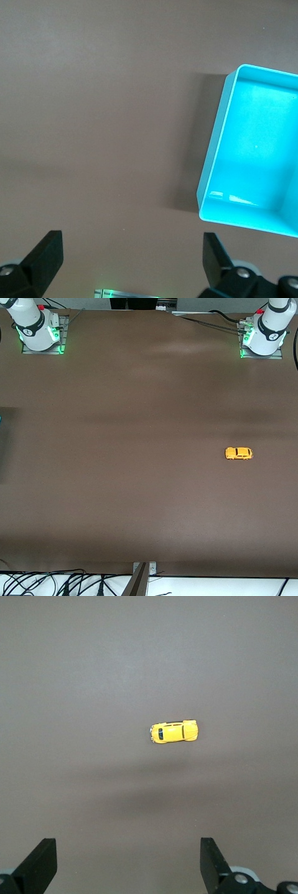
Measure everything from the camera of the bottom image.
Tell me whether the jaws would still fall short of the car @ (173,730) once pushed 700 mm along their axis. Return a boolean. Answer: false
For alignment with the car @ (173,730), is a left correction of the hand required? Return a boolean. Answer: false
